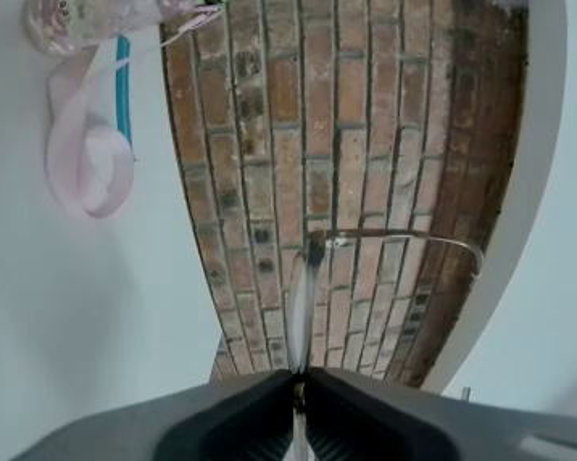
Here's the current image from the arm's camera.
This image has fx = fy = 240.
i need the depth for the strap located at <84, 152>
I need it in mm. 211
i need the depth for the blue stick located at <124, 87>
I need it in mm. 269
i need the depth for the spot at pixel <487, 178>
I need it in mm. 453
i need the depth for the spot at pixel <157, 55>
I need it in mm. 348
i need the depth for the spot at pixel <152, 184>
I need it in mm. 360
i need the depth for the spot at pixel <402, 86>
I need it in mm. 389
